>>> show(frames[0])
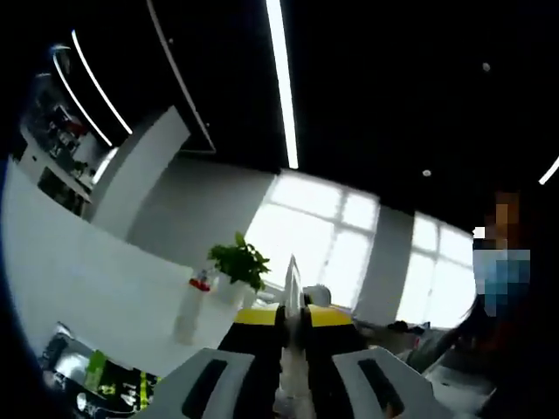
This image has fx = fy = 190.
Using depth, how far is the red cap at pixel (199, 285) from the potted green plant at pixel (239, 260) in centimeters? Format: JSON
{"result_cm": 69}
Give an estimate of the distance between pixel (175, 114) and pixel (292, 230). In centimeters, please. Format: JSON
{"result_cm": 274}
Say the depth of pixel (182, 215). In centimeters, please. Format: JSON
{"result_cm": 293}
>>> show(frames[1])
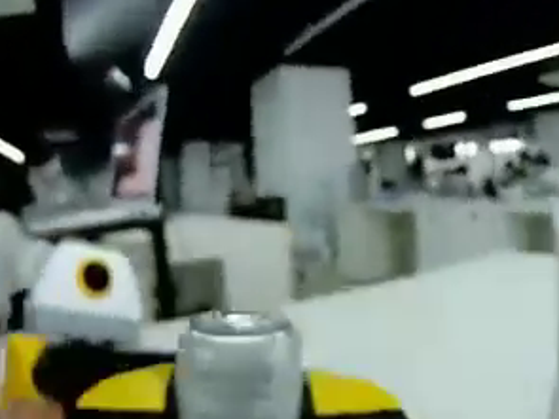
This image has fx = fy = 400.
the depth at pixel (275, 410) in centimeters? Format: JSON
{"result_cm": 9}
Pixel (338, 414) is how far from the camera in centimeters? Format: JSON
{"result_cm": 9}
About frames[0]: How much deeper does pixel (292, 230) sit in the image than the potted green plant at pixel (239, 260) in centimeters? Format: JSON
{"result_cm": 176}
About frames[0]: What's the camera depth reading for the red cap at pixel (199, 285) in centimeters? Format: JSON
{"result_cm": 30}
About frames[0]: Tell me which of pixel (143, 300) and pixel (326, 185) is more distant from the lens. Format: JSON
{"result": "pixel (326, 185)"}
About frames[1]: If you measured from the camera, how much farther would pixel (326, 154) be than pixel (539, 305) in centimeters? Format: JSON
{"result_cm": 427}
